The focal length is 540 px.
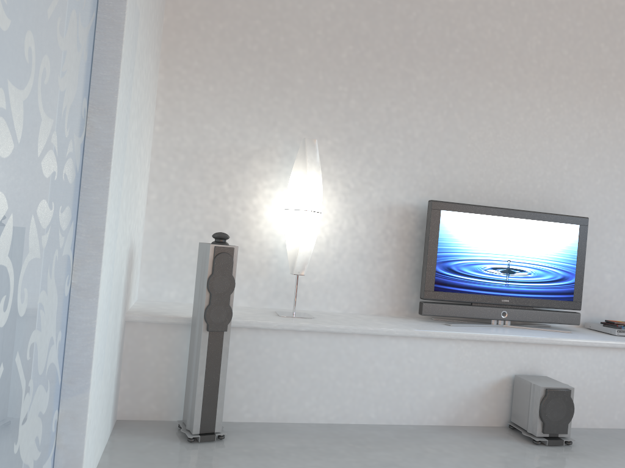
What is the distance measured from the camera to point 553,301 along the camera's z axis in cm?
428

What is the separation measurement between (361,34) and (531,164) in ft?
5.81

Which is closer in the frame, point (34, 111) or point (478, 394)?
point (34, 111)

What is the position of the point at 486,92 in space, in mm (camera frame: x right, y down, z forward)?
(1416, -1152, 4414)

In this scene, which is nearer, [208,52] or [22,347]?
[22,347]

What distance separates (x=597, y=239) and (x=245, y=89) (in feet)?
10.5

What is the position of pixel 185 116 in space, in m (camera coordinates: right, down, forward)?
(-0.92, -0.85, 3.92)

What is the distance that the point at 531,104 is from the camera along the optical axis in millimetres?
4501

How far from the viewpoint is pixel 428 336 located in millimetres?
3626

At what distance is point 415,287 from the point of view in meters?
4.30

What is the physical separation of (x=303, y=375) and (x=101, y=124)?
2072 millimetres

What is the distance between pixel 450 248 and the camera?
4.10 meters

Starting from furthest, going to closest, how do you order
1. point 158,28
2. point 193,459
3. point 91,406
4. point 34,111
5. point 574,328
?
point 574,328
point 158,28
point 193,459
point 91,406
point 34,111

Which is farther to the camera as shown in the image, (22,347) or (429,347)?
(429,347)

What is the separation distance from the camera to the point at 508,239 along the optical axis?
13.8ft

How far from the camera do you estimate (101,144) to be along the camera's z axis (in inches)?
83.4

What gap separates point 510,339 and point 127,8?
10.2 ft

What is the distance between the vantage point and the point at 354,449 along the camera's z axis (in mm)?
3131

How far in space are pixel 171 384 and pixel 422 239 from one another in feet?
7.17

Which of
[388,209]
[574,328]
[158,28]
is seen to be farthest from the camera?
[574,328]

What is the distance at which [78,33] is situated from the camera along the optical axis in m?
1.86

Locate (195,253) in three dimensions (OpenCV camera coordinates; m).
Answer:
(-0.85, 0.14, 3.94)

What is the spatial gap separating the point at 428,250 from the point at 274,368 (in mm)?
1460
